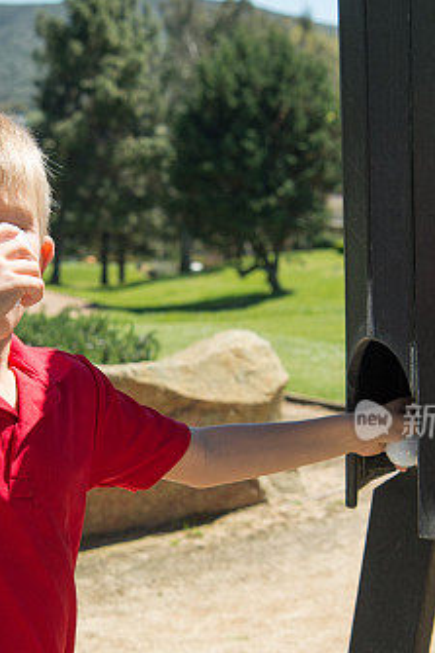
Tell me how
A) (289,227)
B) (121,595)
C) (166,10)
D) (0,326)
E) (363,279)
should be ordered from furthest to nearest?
(166,10)
(289,227)
(121,595)
(363,279)
(0,326)

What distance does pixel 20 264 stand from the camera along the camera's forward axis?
1625 mm

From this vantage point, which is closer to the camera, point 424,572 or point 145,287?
point 424,572

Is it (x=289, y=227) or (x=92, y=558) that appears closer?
(x=92, y=558)

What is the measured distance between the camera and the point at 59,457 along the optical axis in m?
1.76

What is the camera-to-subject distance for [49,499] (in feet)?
5.63

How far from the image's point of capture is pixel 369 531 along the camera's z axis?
7.51 ft

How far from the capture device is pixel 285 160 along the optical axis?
22301mm

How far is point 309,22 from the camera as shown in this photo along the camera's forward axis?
223 ft

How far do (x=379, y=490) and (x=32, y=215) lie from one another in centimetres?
84

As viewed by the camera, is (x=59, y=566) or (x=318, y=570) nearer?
(x=59, y=566)

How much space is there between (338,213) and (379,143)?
154ft

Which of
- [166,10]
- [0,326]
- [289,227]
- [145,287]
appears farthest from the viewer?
[166,10]

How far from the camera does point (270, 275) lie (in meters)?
22.5

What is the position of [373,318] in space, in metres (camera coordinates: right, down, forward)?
(0.25, -0.01, 2.06)

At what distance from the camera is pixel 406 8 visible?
6.31 feet

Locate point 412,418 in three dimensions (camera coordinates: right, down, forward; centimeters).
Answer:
(29, 14, 194)

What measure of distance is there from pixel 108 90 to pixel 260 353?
28.8 m

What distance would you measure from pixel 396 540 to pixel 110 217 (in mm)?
33626

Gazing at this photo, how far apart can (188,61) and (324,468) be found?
2110 inches

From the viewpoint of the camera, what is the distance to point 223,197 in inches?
885

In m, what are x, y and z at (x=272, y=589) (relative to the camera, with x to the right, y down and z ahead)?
(0.26, 1.24, 6.02)

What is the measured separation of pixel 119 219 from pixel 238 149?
1366 cm
